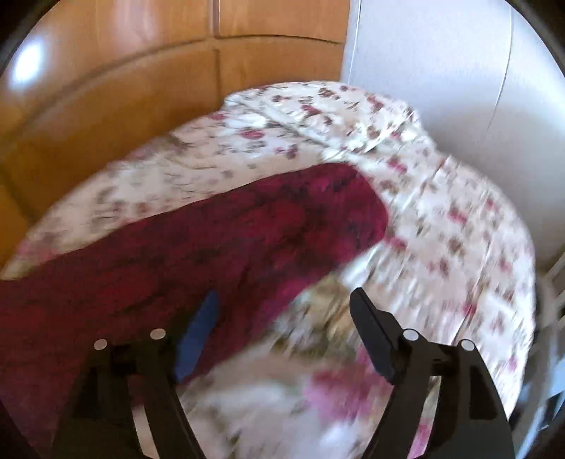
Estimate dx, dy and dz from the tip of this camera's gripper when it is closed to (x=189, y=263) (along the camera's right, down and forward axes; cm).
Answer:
(-6.1, -1.8, 0.5)

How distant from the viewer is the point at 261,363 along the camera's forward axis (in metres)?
0.105

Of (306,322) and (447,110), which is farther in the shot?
(447,110)

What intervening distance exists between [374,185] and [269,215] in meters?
0.116

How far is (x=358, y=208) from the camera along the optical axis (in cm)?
17.1

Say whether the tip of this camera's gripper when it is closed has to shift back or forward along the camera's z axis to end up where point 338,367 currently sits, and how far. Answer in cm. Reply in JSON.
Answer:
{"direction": "back", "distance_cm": 2.6}

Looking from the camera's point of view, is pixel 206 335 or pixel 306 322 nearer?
pixel 206 335

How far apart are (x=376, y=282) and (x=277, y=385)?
92mm

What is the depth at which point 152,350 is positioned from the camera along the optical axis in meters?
0.059

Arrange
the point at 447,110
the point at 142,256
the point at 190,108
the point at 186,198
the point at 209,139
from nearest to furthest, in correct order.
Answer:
the point at 142,256 < the point at 186,198 < the point at 209,139 < the point at 190,108 < the point at 447,110

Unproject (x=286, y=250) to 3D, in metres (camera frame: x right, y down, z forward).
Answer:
(0.004, 0.010, 0.144)

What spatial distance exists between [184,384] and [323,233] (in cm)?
13.3

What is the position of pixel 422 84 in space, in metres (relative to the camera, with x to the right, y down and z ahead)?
(0.364, -0.389, 0.372)

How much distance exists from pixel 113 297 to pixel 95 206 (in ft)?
0.405

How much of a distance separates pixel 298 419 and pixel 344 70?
709 mm

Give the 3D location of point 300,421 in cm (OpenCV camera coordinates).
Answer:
(1.0, 9.7, 8.4)

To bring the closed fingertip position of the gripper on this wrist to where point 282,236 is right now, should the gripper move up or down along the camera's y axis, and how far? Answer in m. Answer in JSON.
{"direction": "up", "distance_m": 0.036}

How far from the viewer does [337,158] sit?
0.223m

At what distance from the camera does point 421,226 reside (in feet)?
0.571

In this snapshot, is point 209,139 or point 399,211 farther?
point 209,139

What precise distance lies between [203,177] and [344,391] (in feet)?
0.665

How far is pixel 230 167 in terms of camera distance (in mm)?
202

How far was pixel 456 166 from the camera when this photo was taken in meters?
0.267

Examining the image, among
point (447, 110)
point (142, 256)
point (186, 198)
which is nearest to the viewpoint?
point (142, 256)

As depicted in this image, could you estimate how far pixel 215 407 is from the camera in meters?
0.086

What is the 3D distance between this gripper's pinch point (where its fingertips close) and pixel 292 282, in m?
0.010

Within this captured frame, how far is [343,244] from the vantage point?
151 millimetres
